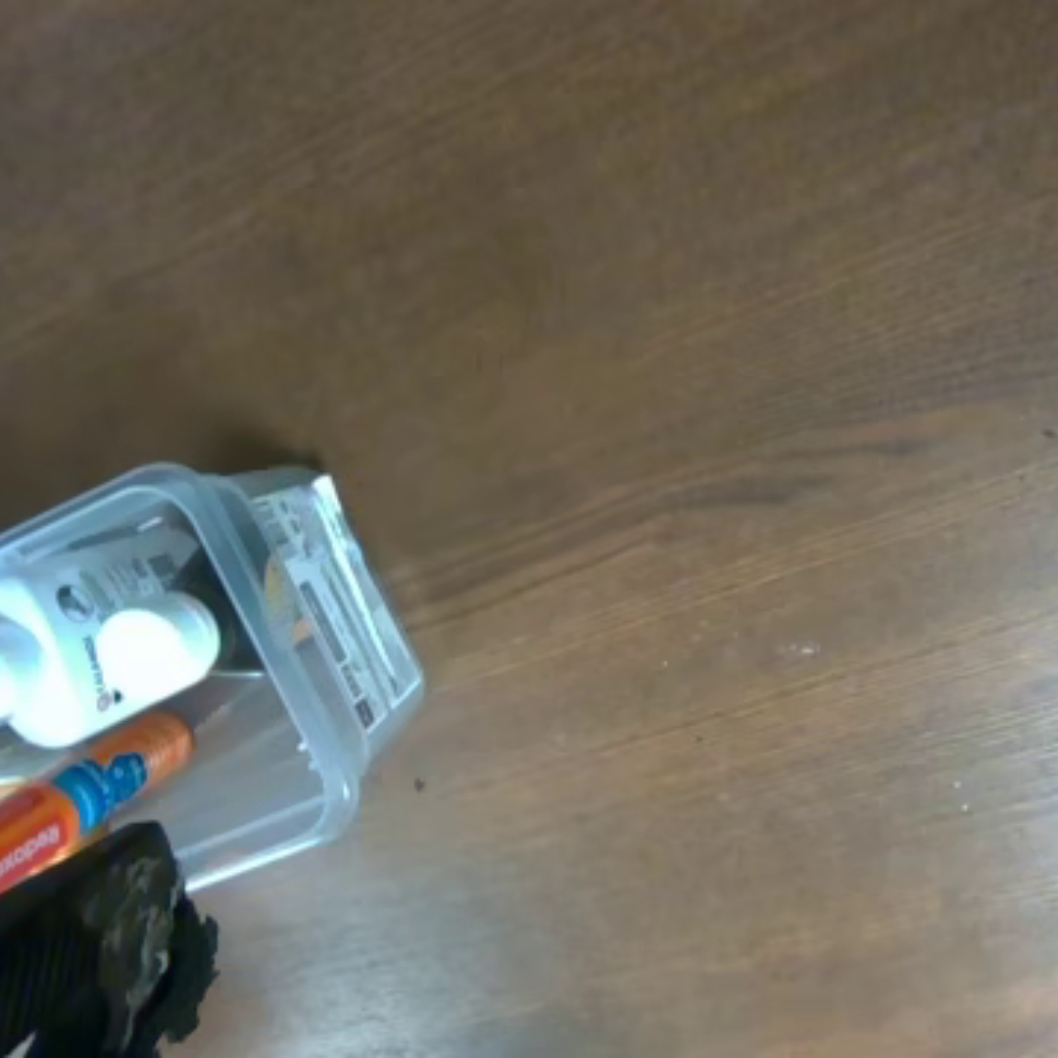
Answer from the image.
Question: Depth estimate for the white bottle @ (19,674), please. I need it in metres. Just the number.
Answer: 0.301

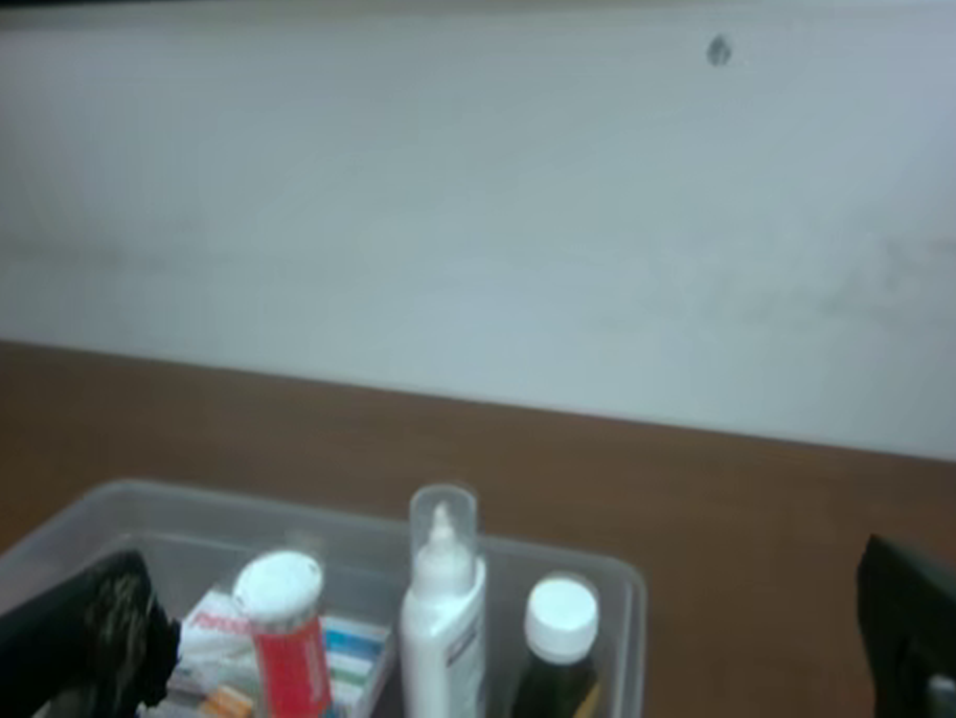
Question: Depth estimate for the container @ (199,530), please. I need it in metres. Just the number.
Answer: 0.407

